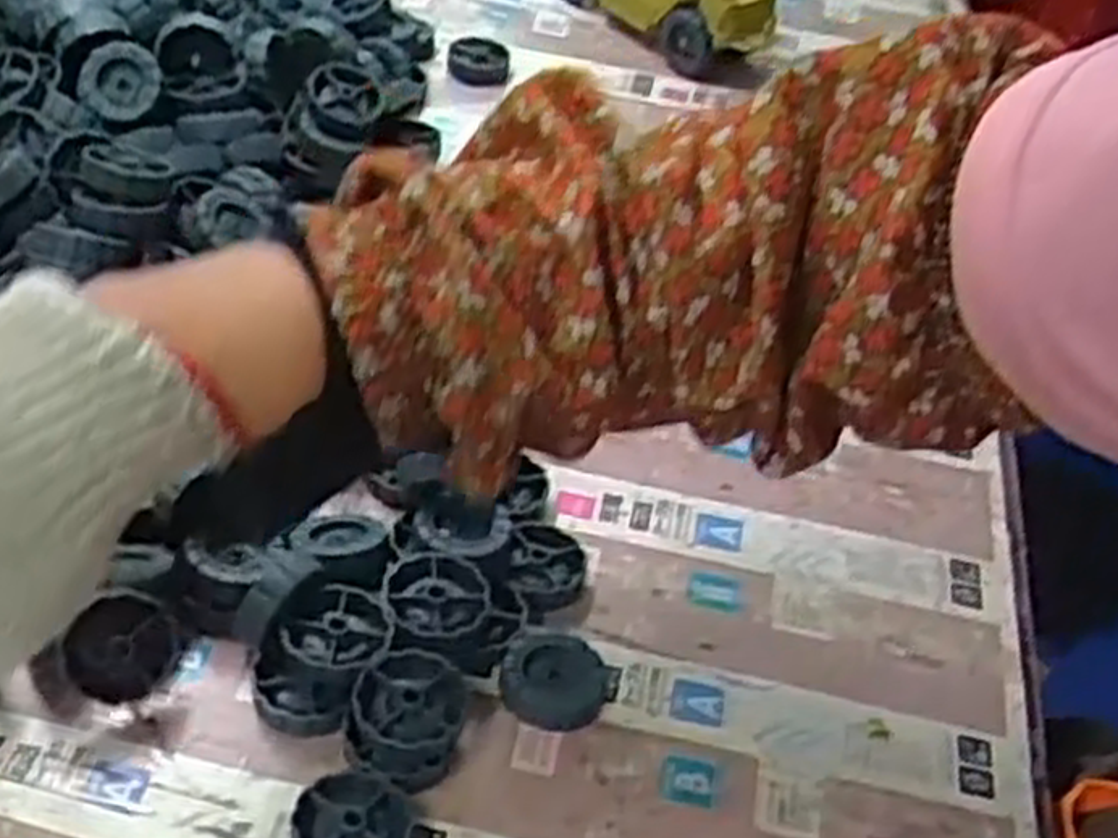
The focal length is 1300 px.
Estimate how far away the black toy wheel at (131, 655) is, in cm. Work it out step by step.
Endpoints: (60, 644), (186, 644)
Real size ~ 4.3 cm
Size in the image = 186 - 60 = 126 px
Distance from the camera = focal length * real size / size in the image = 1300 * 4.3 / 126 = 44.4 cm
